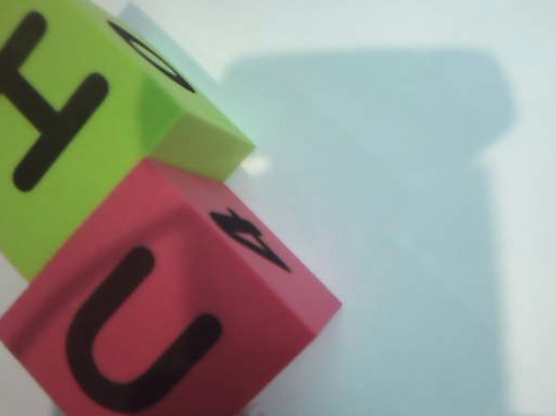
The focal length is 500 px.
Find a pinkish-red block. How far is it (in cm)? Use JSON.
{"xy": [172, 306], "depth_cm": 9.5}
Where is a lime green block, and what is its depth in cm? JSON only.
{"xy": [60, 100], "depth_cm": 10.2}
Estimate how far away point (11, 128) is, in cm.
10.4
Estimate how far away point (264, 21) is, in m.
0.145
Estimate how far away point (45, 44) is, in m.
0.103
